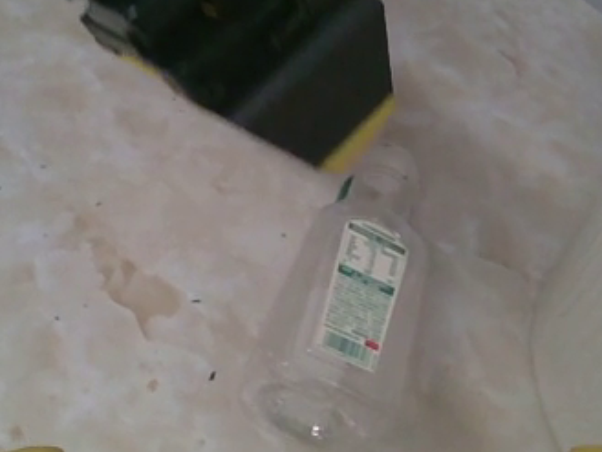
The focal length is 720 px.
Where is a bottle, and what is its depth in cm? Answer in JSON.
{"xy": [333, 368], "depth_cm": 28.5}
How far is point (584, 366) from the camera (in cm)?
31.3
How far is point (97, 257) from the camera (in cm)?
36.1
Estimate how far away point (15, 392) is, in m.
0.314
